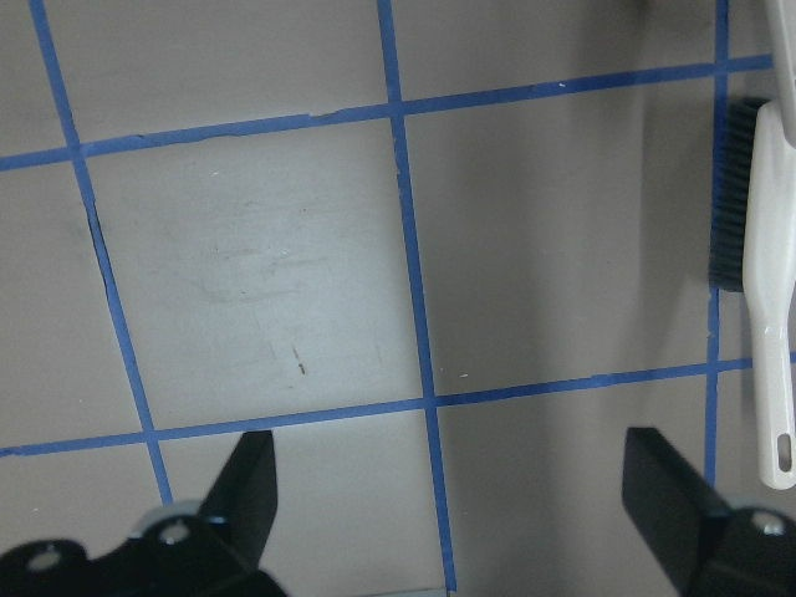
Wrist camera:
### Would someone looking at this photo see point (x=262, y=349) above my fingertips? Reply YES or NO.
YES.

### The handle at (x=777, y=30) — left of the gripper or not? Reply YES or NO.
NO

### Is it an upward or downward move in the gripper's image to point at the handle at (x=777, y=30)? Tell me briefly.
Camera frame says up.

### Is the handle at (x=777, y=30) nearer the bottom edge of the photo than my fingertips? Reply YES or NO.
NO.

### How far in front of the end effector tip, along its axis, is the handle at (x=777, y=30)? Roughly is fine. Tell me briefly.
9 in along the approach axis.

